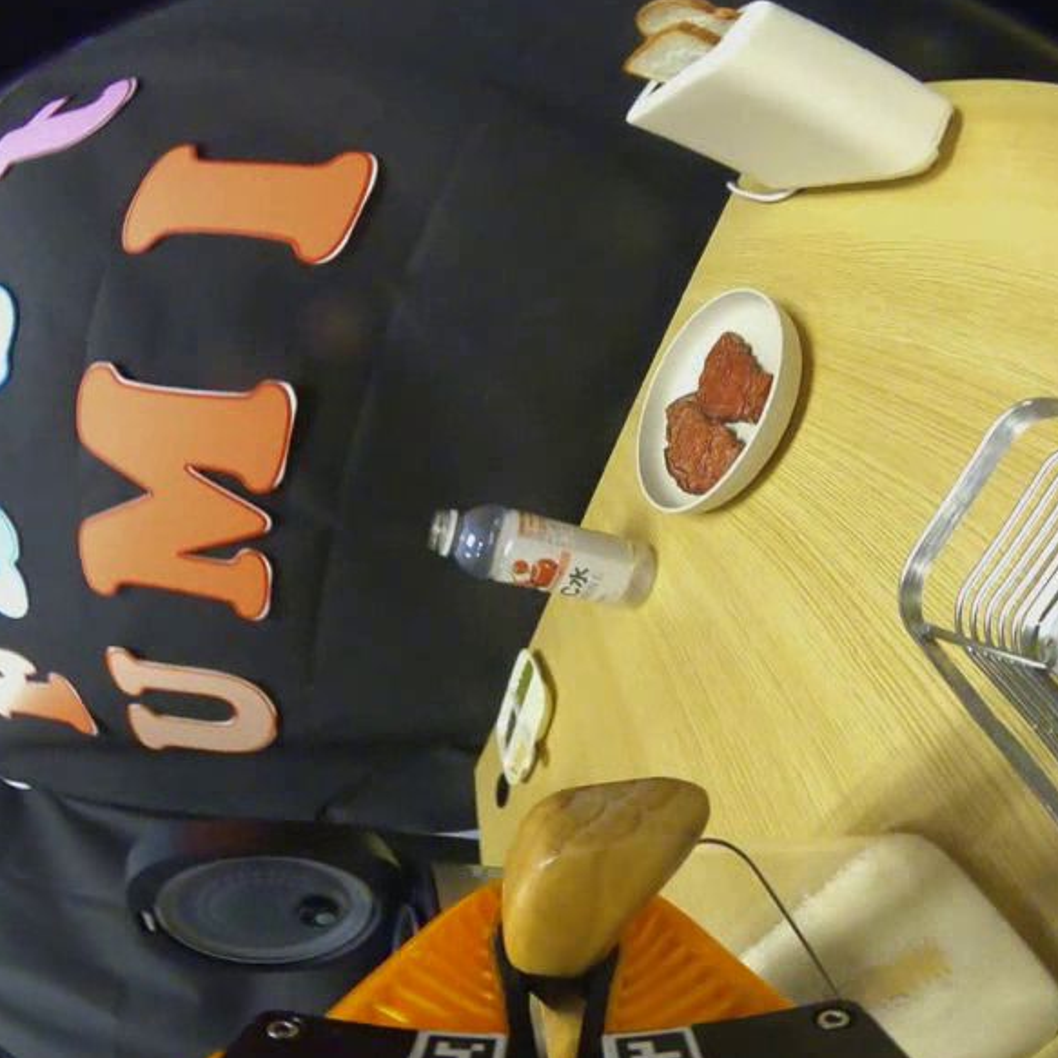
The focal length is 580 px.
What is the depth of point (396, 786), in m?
1.054
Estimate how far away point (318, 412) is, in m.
0.593
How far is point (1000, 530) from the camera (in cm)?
18.5
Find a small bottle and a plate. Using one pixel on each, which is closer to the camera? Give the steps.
Small bottle: at (525, 550), depth: about 44.5 cm
Plate: at (743, 309), depth: about 37.6 cm
Depths: 37.6 < 44.5
Closer: plate
